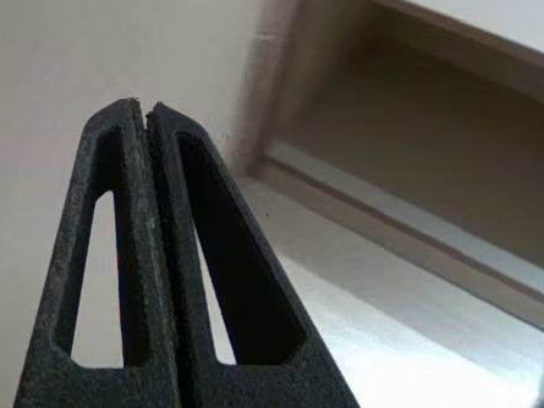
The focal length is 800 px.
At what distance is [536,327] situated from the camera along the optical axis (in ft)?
4.155

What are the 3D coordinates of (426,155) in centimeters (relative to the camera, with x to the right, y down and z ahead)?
(23.7, -8.2, 141.9)

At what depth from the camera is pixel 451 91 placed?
5.094ft

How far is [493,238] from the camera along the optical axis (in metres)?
1.343

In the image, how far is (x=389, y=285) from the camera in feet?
4.116

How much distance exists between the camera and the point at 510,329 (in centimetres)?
125.9

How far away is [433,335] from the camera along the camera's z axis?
1.222 m

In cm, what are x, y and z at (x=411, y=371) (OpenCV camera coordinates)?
(17.4, 22.4, 117.6)

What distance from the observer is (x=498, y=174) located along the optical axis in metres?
1.442

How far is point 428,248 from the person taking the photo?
1313 millimetres

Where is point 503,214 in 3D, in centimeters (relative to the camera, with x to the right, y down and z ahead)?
(34.2, 1.3, 138.5)

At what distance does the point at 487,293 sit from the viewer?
1.278m
